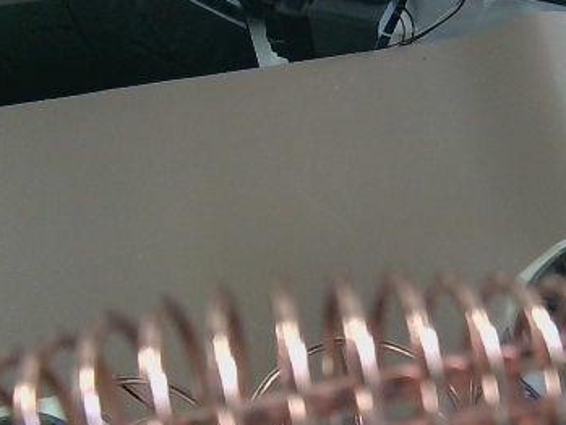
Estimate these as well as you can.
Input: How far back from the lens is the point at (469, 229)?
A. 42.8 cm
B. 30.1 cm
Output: A. 42.8 cm
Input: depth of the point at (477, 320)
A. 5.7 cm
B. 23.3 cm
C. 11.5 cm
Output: C. 11.5 cm
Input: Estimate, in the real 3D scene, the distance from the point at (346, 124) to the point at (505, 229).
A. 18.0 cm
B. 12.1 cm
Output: B. 12.1 cm
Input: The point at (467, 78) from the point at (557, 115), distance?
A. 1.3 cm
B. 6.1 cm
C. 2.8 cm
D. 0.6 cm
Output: B. 6.1 cm
